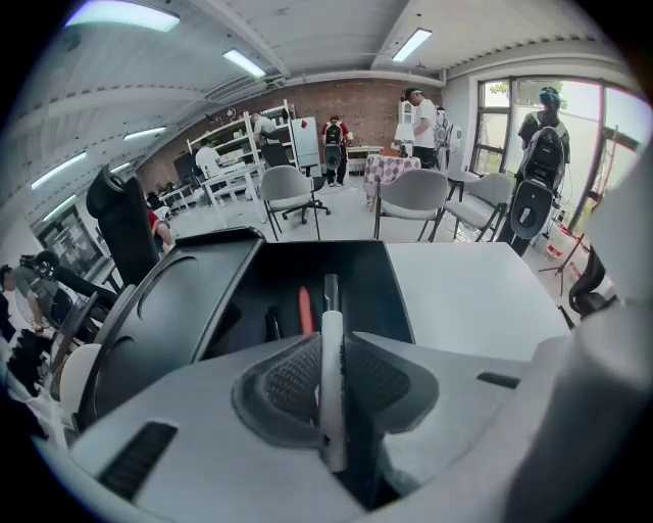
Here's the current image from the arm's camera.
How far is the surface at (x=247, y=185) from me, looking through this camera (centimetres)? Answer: 188.7 centimetres
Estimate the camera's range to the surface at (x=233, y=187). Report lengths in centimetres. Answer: 192.5 centimetres
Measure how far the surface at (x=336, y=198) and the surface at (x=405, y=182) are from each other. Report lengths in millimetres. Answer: 1783 millimetres
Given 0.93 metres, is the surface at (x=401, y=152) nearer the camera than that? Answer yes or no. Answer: No
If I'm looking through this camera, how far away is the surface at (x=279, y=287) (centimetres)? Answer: 16.6 centimetres
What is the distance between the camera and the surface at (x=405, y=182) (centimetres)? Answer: 76.8 centimetres
